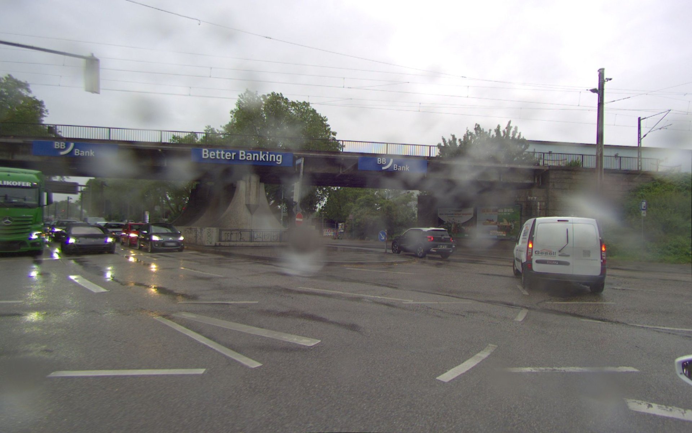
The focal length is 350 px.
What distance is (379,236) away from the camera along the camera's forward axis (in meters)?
19.5

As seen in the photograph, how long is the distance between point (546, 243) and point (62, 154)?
28631 millimetres

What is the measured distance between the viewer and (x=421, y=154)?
26775 millimetres

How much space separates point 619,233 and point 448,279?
69.3 feet

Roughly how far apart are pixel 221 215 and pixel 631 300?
2179 cm

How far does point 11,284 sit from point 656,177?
122 ft

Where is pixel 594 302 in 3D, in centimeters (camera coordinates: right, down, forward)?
(528, 173, 764)

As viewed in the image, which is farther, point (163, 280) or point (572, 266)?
point (163, 280)

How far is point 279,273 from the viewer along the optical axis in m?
10.8

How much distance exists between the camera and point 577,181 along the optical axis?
27.3 meters

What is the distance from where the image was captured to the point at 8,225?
15.2 meters

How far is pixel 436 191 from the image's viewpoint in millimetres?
33548

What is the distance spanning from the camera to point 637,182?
90.4ft

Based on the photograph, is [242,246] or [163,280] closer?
[163,280]

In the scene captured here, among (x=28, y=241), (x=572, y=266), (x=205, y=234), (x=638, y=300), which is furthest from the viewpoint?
(x=205, y=234)

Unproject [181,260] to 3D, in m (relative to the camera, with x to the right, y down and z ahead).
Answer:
(-6.47, 1.55, 13.75)

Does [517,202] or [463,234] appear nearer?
[517,202]

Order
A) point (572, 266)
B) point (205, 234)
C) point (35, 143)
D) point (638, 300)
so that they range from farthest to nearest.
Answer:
point (35, 143), point (205, 234), point (572, 266), point (638, 300)

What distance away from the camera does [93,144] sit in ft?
74.9

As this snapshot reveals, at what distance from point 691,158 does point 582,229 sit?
72785 millimetres

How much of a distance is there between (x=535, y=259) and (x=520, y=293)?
2.79 feet

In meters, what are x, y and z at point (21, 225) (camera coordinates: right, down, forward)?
(-14.36, 0.26, 15.56)

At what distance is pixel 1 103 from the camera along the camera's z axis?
144 feet
